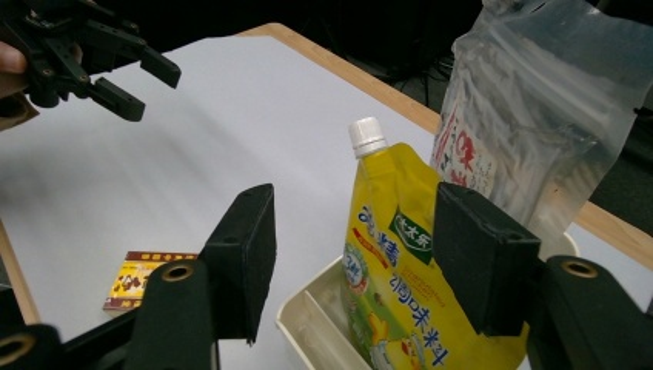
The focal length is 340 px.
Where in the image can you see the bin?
(308, 324)

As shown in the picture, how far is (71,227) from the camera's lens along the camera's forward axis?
0.375 m

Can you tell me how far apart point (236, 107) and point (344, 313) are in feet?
1.187

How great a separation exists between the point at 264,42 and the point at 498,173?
60.4 centimetres

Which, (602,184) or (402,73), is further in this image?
(402,73)

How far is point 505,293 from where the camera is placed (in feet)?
0.237

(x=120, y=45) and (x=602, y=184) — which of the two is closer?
(x=120, y=45)

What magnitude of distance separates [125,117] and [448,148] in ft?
0.906

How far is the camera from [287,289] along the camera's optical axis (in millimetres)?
340

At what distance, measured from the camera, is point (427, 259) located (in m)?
0.180

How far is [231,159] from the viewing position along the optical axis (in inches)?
17.90

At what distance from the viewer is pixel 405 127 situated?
0.517 m

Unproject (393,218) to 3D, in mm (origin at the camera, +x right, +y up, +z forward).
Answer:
(40, -19, 197)

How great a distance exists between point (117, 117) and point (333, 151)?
328 mm

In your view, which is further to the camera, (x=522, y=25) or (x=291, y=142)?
(x=291, y=142)

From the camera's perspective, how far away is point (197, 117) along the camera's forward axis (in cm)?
50.8

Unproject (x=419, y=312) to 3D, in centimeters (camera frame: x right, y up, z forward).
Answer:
(5.6, -7.6, 19.9)

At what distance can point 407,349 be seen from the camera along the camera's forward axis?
8.33 inches
